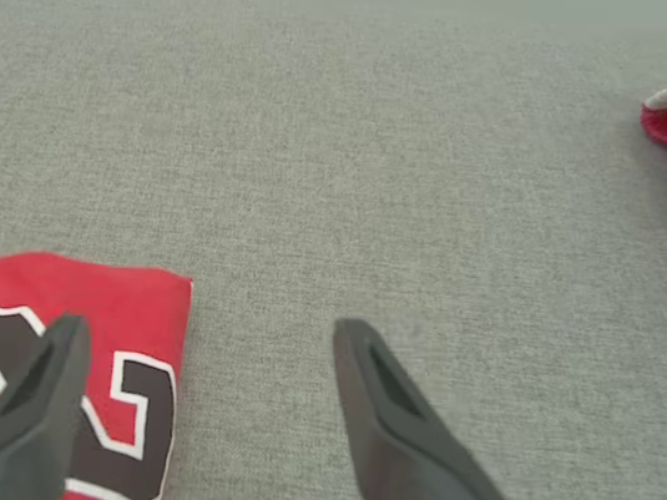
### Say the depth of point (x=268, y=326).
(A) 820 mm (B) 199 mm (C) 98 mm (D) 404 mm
B

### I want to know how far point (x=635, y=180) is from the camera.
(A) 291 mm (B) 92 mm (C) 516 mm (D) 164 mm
A

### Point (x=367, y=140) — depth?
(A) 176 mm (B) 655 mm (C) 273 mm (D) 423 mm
C

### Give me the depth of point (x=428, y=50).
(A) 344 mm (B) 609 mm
A

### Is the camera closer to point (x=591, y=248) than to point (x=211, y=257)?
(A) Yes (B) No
B

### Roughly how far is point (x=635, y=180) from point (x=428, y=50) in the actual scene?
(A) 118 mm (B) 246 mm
A

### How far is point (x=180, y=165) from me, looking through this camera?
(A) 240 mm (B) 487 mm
A

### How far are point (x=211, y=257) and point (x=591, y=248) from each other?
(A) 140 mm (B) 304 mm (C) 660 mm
A

